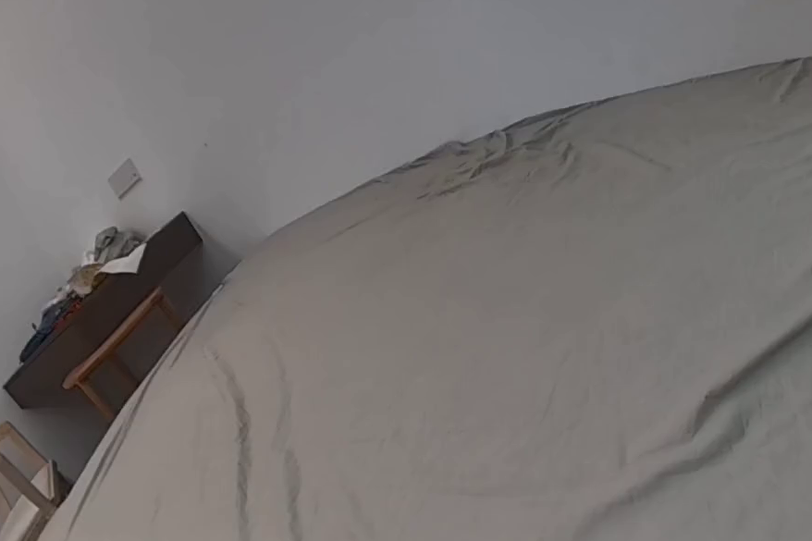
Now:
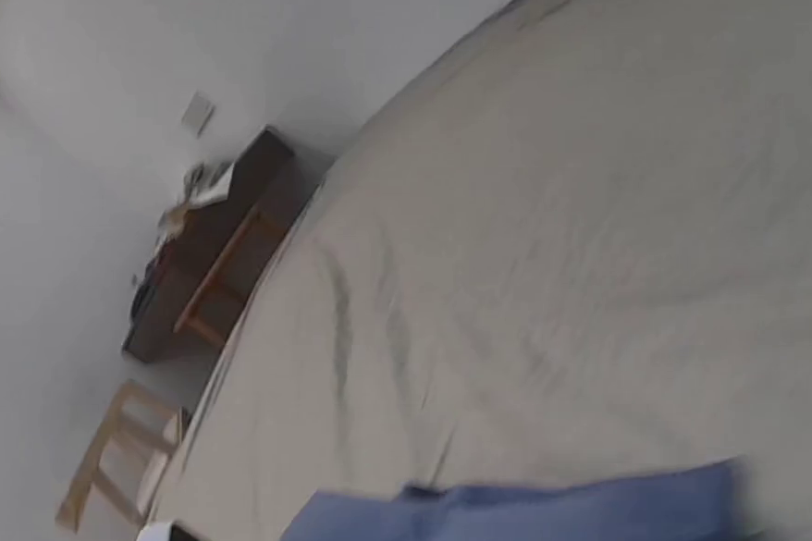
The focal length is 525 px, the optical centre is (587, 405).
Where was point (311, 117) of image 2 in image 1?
[222, 215]
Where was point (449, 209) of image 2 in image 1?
[338, 375]
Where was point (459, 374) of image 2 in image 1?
[337, 517]
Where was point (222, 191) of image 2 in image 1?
[132, 265]
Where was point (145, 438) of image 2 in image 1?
[16, 483]
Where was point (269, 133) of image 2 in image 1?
[184, 219]
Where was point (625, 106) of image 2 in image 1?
[478, 330]
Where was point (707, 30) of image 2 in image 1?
[551, 271]
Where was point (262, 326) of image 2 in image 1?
[158, 420]
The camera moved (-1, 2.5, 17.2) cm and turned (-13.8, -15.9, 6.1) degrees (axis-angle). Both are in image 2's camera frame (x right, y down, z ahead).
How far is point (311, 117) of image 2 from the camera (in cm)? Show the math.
In image 1: (222, 215)
Lens distortion: too large to triangulate
Depth by eye: about 138.1 cm
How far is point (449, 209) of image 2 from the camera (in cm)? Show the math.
In image 1: (338, 375)
Lens distortion: too large to triangulate
Depth by eye: about 48.1 cm
